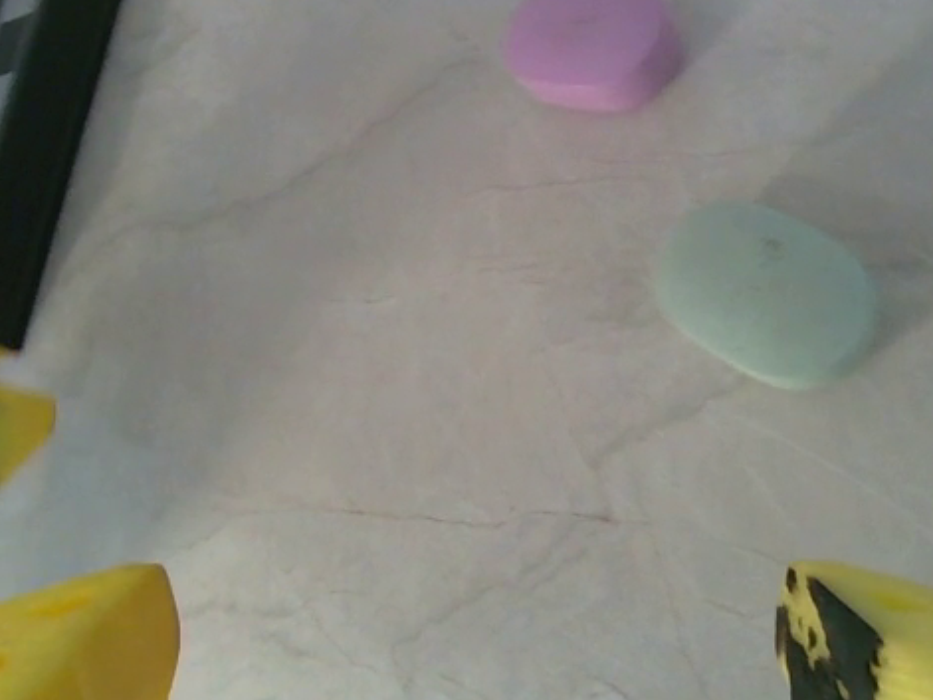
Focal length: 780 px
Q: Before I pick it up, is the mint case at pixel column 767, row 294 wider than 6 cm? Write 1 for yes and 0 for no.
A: 0
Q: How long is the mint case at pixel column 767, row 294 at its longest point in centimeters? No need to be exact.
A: Roughly 6 cm.
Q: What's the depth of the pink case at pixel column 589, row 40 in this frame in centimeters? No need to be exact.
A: Approximately 25 cm.
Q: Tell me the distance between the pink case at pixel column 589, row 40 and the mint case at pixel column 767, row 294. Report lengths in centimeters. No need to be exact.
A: Just about 11 cm.
